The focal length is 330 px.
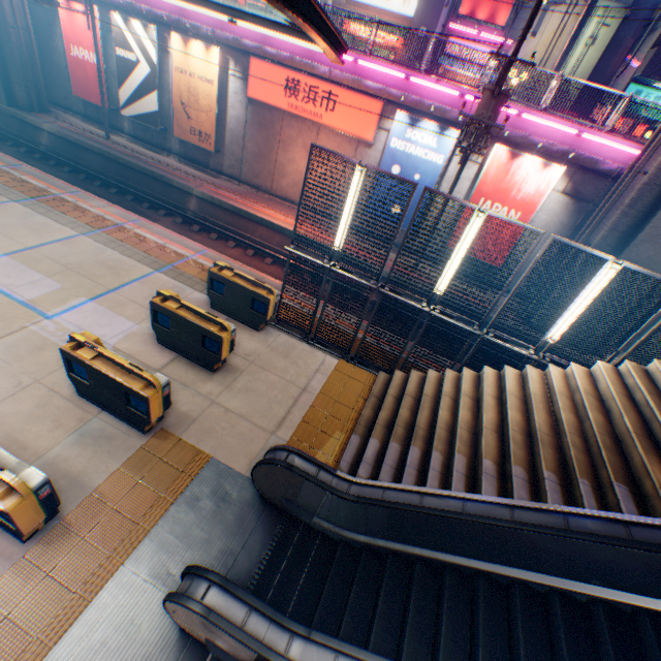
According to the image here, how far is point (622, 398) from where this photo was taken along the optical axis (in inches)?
233

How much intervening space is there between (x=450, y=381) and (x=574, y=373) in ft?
7.96

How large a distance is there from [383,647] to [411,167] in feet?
50.4

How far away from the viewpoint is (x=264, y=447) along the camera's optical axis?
264 inches

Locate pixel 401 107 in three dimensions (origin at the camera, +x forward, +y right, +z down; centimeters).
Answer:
(1337, 286, -900)

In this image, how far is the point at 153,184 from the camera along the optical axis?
1734 cm

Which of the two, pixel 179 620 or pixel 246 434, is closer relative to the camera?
pixel 179 620

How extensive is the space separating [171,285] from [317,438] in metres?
6.48

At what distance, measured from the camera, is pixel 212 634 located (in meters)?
3.95

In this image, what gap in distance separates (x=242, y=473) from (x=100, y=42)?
2280 centimetres

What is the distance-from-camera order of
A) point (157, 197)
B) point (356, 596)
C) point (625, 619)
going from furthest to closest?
point (157, 197)
point (356, 596)
point (625, 619)

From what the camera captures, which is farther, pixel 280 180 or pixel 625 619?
pixel 280 180

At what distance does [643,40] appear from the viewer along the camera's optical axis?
18719mm

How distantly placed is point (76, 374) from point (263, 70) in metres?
15.7

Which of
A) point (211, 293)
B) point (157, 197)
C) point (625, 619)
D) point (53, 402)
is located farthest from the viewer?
point (157, 197)

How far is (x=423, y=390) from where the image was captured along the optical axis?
305 inches

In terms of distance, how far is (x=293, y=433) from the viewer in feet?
23.4

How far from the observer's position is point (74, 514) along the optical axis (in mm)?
5023

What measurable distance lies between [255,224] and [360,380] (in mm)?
10892

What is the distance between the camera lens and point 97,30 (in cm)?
1596

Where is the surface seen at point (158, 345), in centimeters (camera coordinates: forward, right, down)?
(804, -418, 36)

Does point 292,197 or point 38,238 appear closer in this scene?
point 38,238

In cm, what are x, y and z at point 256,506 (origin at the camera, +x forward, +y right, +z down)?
(577, -129, 307)
